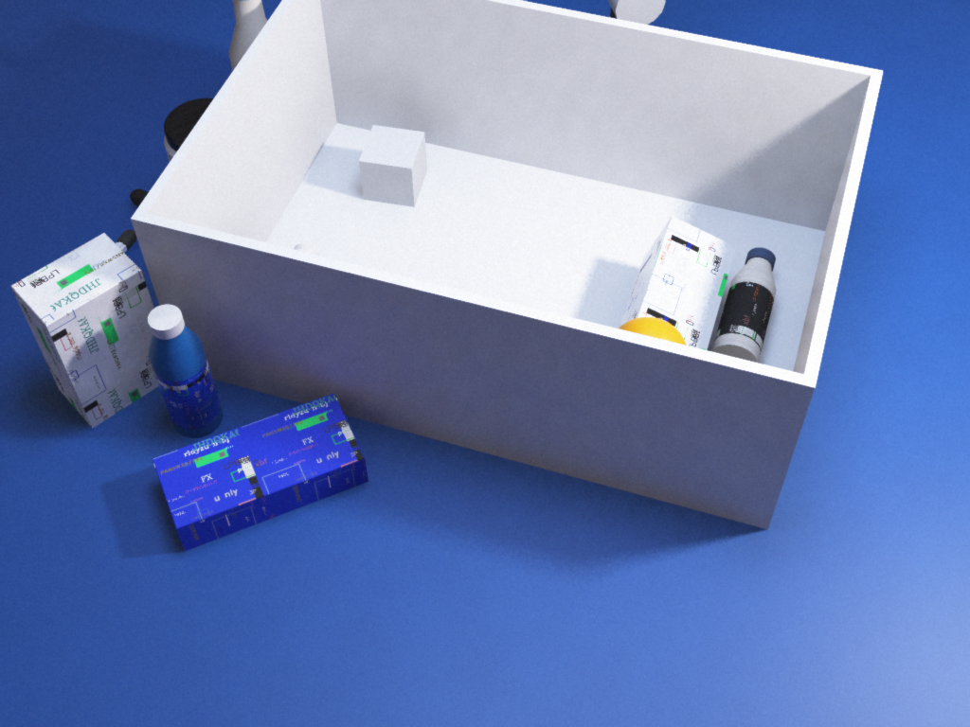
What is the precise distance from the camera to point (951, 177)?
4.722 ft

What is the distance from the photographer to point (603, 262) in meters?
1.36

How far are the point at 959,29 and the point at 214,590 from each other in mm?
1152

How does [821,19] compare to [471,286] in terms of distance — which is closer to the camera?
[471,286]

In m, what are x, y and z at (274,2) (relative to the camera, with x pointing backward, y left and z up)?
(-1.651, 0.276, 0.473)

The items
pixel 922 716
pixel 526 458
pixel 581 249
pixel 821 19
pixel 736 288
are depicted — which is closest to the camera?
pixel 922 716

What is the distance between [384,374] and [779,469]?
365 mm

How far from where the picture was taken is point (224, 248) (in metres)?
1.10

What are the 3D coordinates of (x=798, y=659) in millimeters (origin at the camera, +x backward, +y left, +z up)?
(-1084, -269, -254)

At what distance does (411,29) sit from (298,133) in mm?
170

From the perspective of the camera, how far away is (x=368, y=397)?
1207 mm

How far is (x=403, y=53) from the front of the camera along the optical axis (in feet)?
4.54

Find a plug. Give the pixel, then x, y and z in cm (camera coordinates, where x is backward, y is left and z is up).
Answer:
(126, 239), at (-137.4, 39.1, 13.5)

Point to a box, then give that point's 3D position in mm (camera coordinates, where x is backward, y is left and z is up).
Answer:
[260, 470], at (-1157, 206, -99)

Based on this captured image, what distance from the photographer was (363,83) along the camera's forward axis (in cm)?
143.9

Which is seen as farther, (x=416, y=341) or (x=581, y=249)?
(x=581, y=249)

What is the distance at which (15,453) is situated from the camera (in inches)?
48.10

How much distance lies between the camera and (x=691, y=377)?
1.03 metres

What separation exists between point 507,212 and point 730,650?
0.56 metres
